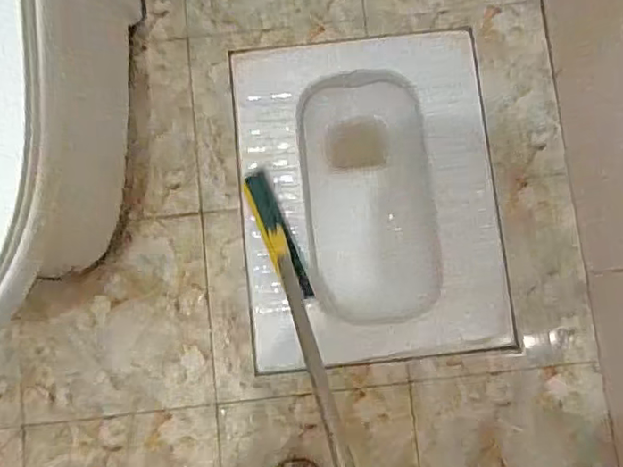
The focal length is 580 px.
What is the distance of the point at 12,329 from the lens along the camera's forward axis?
3.126 ft

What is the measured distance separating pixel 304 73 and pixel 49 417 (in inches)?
27.18

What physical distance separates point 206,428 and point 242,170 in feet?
1.362

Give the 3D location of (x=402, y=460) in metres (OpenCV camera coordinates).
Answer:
(0.141, 0.350, 0.907)

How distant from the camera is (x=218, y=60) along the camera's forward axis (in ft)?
3.292

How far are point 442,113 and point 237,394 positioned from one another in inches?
22.22

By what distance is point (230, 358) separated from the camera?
3.100 ft

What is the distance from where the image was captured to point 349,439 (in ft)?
2.981

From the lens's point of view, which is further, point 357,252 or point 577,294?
point 357,252

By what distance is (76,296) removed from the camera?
3.121 feet

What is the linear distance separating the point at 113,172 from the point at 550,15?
0.769 m

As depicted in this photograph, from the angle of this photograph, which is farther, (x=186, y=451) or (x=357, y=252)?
(x=357, y=252)

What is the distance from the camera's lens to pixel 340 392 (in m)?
0.918

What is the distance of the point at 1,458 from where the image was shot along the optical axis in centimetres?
94.2

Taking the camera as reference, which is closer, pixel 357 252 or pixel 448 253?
pixel 448 253

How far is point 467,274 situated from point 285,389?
13.52 inches

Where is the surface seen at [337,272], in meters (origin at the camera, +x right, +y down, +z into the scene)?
(0.047, 0.069, 1.029)

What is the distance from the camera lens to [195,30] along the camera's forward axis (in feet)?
3.324

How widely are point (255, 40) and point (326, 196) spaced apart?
30.5 centimetres

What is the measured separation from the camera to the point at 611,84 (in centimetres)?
79.2

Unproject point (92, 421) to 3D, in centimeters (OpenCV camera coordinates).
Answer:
(-34.3, 29.4, 94.8)
